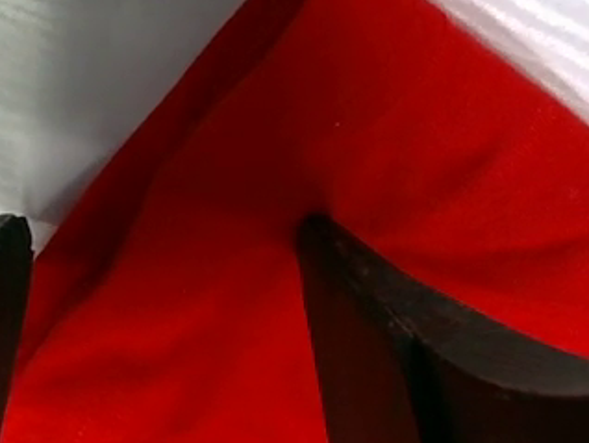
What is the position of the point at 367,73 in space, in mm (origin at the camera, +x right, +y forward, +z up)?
(13, 128, 26)

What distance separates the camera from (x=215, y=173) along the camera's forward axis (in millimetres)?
140

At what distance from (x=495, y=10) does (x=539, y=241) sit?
0.170 feet

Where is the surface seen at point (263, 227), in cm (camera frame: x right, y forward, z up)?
(-0.7, 15.0, -0.1)

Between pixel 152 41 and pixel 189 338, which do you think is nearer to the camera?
pixel 152 41

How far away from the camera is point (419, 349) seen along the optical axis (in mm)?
83

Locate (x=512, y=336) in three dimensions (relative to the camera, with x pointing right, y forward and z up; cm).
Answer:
(2.5, 8.9, -1.3)

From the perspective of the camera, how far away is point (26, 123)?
5.25 inches

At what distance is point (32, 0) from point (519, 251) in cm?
10.6

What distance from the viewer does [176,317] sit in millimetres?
164

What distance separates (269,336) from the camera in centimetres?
16.9

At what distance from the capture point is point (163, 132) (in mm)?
135

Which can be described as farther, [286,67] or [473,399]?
[286,67]

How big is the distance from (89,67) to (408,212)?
6.8cm

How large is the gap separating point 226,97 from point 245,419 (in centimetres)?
8.8

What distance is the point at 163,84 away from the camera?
128 mm

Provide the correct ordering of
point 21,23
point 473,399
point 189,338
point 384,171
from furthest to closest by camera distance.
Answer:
point 189,338, point 384,171, point 21,23, point 473,399

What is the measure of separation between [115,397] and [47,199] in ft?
0.19

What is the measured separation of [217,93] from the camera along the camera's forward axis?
0.13 metres

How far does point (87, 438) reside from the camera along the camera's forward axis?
7.12 inches

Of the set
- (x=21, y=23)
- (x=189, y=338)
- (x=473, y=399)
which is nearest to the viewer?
(x=473, y=399)

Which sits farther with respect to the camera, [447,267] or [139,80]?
[447,267]

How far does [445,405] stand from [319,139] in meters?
0.07
